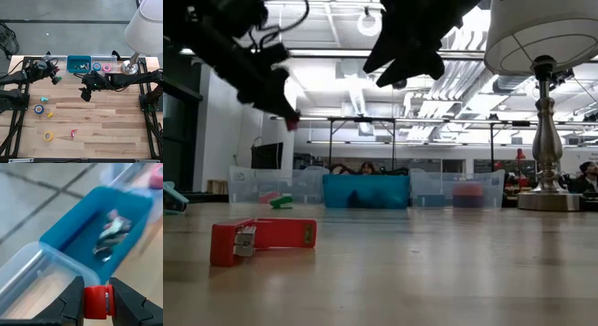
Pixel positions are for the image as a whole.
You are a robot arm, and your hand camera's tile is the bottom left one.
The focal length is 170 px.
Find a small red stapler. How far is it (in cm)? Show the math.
Pixel: (95, 303)
Edges: (99, 285), (99, 319)
Size in the image = 319 − 285 = 34 px
Real size ≈ 1.8 cm
Depth = focal length × real size / size in the image = 170 × 1.8 / 34 = 9.0 cm
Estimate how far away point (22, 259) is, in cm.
27.0
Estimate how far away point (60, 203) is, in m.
1.97
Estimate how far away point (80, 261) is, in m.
0.33
